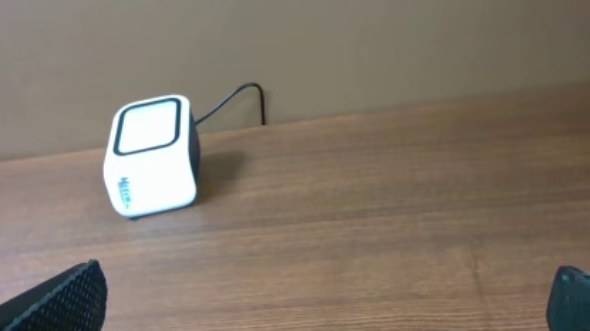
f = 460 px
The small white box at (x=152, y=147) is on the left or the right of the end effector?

left

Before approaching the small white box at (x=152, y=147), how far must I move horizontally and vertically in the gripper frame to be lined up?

left 18.7 centimeters and down 15.9 centimeters

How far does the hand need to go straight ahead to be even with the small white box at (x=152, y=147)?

about 35.7 centimeters

